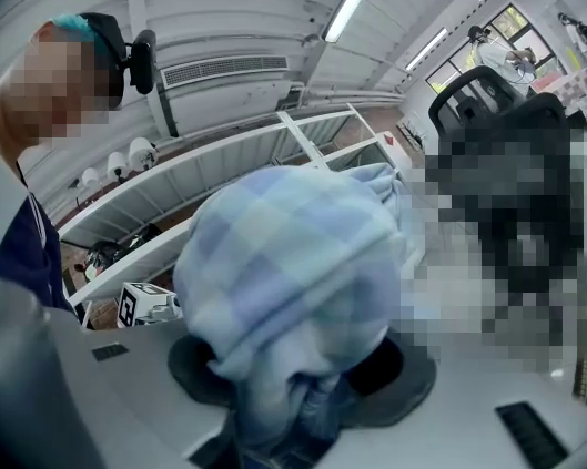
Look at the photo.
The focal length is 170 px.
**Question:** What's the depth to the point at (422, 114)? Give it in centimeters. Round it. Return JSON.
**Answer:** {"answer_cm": 304}

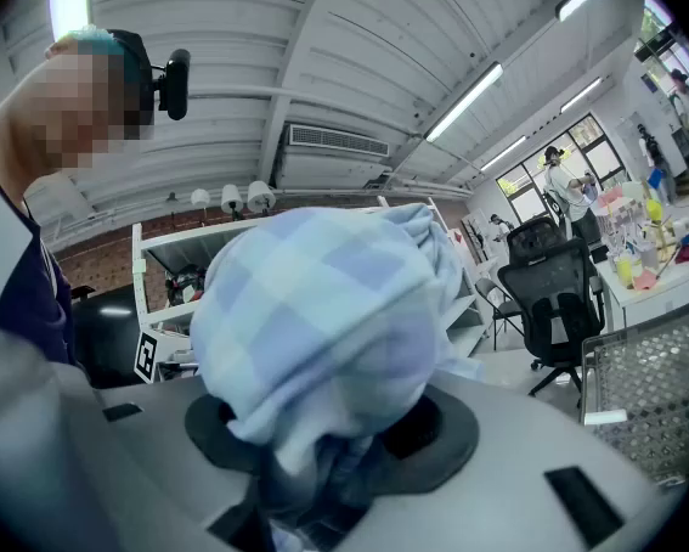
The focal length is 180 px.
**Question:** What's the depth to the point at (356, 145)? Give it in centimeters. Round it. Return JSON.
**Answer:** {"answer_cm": 162}

